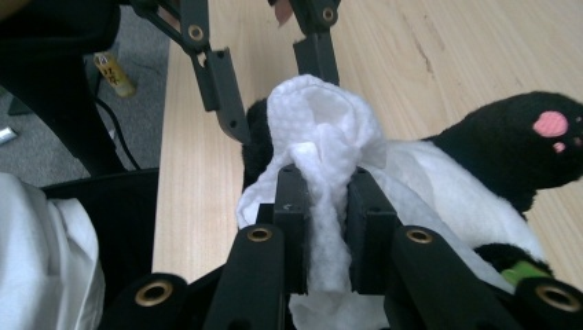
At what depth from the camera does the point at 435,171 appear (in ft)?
0.389

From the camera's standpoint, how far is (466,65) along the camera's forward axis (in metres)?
0.300

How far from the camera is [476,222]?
0.104 metres

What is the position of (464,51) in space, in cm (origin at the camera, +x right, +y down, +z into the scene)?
(18.1, -12.0, 30.9)

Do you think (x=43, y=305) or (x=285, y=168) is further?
(x=43, y=305)

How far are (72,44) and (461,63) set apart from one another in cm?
37.3

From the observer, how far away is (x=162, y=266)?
210 mm

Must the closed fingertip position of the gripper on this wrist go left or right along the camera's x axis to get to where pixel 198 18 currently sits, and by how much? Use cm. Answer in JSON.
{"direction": "left", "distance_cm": 4.4}

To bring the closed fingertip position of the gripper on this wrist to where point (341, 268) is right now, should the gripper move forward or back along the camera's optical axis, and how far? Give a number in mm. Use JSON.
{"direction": "back", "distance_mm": 31}

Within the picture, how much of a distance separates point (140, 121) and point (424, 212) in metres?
1.177

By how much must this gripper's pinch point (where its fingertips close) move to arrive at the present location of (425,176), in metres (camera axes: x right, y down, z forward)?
(0.043, -0.004, 0.003)

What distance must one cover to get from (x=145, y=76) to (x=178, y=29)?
49.34 inches

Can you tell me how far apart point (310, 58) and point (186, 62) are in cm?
21.0

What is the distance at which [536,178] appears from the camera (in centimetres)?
11.5

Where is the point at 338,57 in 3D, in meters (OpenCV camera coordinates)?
(0.050, -0.112, 0.306)

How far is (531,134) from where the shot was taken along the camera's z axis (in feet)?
0.359

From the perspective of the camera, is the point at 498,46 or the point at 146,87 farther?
the point at 146,87

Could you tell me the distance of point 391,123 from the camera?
267mm

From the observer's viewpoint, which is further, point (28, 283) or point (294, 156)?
point (28, 283)

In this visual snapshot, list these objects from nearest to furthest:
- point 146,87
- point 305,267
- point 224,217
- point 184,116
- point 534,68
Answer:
1. point 305,267
2. point 224,217
3. point 184,116
4. point 534,68
5. point 146,87

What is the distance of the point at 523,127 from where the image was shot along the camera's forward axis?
0.365ft

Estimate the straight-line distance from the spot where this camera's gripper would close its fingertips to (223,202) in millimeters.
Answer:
136

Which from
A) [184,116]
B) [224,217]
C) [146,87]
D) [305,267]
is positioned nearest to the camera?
[305,267]

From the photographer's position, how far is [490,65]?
11.79 inches

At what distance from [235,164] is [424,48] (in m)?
0.231

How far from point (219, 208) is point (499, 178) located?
180 mm

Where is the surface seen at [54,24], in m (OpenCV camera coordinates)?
(-0.215, -0.129, 0.270)
